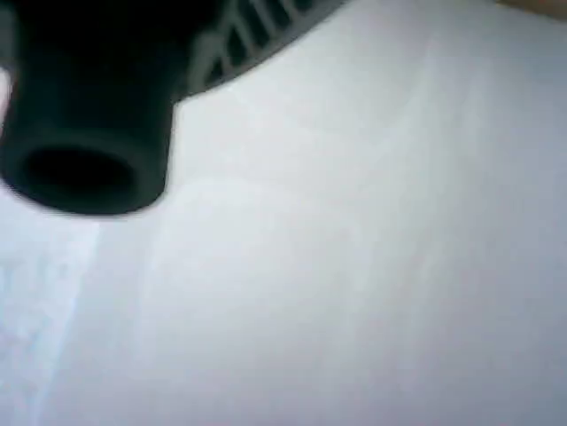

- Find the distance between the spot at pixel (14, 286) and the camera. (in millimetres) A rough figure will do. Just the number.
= 240
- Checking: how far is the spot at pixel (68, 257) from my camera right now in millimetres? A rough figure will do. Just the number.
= 239
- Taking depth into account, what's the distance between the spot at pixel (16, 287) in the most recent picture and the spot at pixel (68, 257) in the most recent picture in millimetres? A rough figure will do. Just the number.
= 36
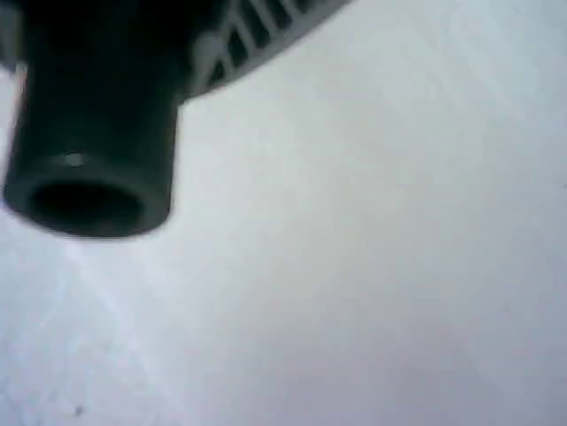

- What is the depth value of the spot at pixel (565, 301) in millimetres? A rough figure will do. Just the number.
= 237
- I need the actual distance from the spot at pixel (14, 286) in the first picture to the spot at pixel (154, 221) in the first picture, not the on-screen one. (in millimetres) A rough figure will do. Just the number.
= 91
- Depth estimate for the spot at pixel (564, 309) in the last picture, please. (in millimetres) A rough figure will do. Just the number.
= 238
